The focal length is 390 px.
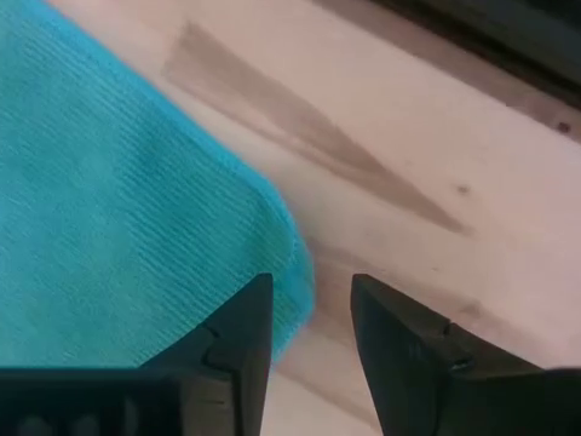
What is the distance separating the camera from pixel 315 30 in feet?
0.390

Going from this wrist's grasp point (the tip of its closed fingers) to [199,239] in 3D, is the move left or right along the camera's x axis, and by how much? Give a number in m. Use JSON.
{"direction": "left", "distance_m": 0.035}

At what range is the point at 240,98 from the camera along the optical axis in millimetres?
121

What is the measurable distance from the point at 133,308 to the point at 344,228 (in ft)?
0.238

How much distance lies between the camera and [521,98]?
0.119 meters

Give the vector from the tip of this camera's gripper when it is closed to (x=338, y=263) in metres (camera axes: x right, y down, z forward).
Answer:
(0.009, -0.005, 0.015)

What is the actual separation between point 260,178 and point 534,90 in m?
0.086

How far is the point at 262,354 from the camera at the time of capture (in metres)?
0.079

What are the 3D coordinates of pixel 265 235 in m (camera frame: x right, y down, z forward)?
(-0.008, 0.006, 0.122)

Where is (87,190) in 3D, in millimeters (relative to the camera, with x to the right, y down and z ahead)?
(-65, -9, 123)

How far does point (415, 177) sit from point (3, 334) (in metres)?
0.145

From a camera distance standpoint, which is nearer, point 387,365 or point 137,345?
point 387,365

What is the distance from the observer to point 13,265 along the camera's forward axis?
125mm

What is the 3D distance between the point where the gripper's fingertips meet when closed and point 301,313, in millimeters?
18

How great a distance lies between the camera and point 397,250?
0.123 metres

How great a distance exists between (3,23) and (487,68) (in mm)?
151

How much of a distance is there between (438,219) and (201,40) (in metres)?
0.092

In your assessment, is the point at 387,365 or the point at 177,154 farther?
the point at 177,154

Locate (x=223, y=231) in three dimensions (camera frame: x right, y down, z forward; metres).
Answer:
(-0.021, 0.004, 0.123)

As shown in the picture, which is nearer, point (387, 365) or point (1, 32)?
point (387, 365)

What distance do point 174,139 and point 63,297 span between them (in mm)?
64

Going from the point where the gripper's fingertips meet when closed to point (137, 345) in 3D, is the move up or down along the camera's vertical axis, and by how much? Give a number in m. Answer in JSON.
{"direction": "down", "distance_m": 0.023}

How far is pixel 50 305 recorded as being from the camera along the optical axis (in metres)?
0.126

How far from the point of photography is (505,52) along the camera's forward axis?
4.53 inches

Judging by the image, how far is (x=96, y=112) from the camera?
12.1 centimetres
